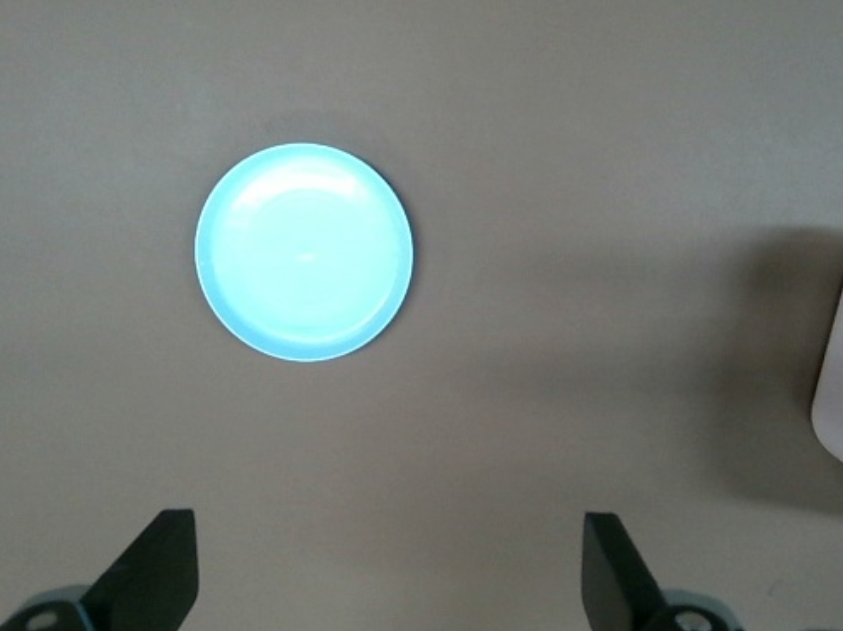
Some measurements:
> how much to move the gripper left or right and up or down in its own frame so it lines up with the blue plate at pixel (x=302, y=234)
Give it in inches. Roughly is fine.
left 4 in; up 3 in
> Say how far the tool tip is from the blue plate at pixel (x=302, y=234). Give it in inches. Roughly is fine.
17 in
